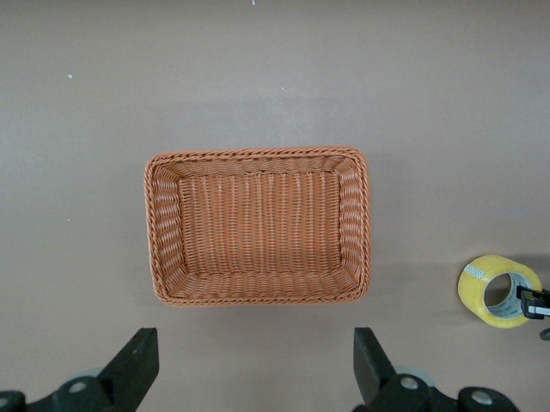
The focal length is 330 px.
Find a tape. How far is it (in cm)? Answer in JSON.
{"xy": [498, 289], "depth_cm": 58.1}
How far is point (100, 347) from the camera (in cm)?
60.1
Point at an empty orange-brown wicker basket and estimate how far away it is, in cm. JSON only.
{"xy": [257, 226], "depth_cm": 57.0}
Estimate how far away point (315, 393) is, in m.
0.603
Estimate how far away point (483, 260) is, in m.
0.561
